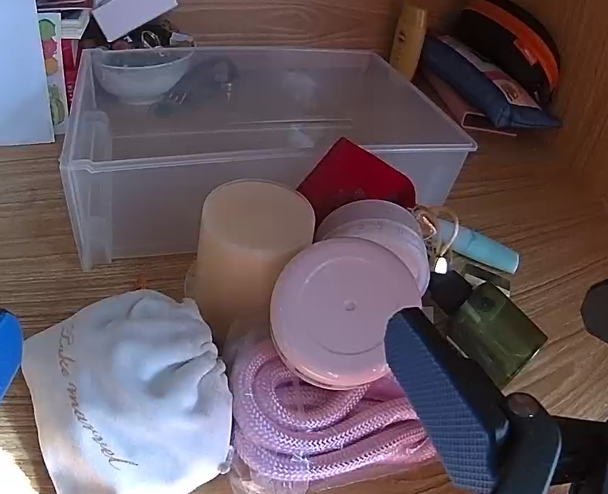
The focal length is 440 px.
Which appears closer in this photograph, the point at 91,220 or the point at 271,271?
the point at 271,271

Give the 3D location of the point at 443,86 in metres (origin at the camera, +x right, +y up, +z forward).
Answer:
(0.175, 0.184, 0.487)

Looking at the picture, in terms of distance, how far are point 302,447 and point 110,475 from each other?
75mm

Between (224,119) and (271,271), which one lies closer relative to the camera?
(271,271)

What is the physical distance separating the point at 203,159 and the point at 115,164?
4.4 cm

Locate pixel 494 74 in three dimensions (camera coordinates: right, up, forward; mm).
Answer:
(220, 178, 428)

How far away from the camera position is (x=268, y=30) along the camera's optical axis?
449 millimetres

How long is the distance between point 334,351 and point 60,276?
168 mm

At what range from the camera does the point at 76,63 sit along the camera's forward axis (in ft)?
0.986

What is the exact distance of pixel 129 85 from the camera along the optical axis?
336 millimetres

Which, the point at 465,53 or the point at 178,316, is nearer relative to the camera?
the point at 178,316

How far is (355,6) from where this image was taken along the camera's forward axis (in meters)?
0.466

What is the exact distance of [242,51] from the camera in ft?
1.082

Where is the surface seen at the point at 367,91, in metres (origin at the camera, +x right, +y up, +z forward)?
(0.062, 0.140, 0.385)

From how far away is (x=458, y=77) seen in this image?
1.466ft

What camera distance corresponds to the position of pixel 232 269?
0.193 metres

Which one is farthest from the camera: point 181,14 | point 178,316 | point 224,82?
point 181,14

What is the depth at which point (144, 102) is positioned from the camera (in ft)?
1.182

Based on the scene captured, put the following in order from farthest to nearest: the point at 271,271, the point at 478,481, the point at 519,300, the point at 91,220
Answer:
the point at 519,300 > the point at 91,220 > the point at 271,271 > the point at 478,481

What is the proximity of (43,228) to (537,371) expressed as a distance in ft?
1.094

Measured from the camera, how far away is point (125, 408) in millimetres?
141

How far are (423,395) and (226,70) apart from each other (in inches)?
12.60

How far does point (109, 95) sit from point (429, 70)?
371 mm
